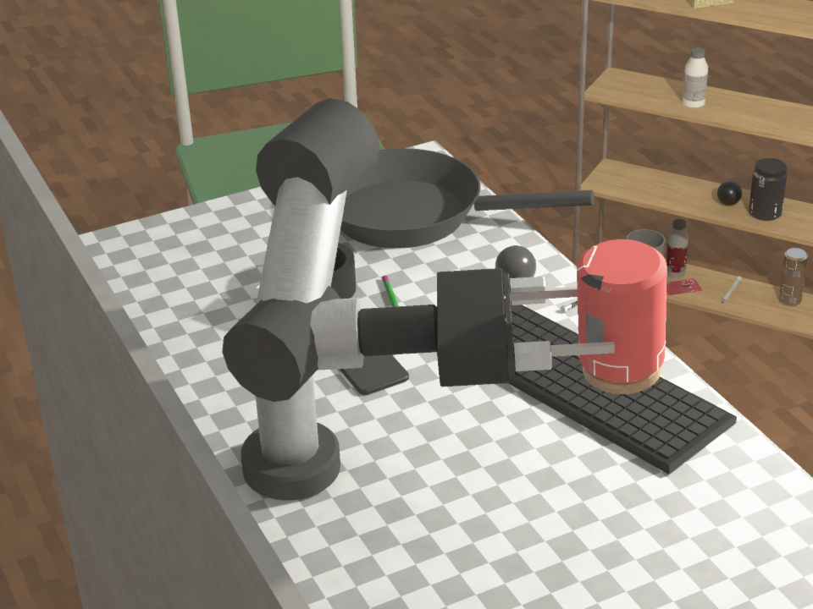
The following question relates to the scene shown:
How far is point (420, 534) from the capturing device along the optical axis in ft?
5.475

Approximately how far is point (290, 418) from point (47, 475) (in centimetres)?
160.7

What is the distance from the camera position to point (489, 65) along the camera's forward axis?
15.438ft

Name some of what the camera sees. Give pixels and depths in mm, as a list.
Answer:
- ball (517,262): 2031 mm
- jar (622,314): 1372 mm

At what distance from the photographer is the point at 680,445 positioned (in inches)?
69.07

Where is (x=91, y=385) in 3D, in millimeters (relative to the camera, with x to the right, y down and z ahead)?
(-382, 98, 1829)

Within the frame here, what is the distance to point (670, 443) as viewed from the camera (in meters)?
1.757

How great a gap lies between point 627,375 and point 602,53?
3.468m

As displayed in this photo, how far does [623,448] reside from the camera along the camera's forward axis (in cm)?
177.5

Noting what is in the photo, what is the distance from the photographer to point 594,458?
176.6 centimetres

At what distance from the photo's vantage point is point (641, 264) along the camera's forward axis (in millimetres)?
1380

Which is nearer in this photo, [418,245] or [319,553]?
[319,553]

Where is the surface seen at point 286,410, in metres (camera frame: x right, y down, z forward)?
(-0.133, 0.118, 1.673)

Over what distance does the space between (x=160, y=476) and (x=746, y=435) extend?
2.279 ft

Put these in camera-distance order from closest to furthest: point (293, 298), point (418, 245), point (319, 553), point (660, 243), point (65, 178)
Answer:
1. point (293, 298)
2. point (319, 553)
3. point (418, 245)
4. point (660, 243)
5. point (65, 178)

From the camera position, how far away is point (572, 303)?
2019 mm

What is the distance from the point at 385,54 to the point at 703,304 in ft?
5.408
